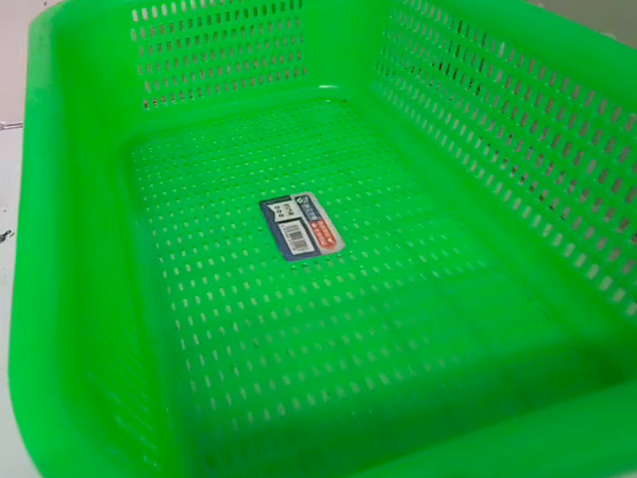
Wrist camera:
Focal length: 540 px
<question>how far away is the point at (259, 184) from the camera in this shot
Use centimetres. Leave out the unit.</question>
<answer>35.2</answer>
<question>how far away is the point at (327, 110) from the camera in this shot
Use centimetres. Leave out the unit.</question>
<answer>42.3</answer>
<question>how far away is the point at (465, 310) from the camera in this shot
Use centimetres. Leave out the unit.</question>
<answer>28.3</answer>
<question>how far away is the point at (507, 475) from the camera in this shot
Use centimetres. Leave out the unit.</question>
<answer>12.8</answer>
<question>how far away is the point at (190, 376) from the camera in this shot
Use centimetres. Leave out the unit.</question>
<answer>24.3</answer>
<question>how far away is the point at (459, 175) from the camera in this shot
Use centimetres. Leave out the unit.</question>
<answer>34.8</answer>
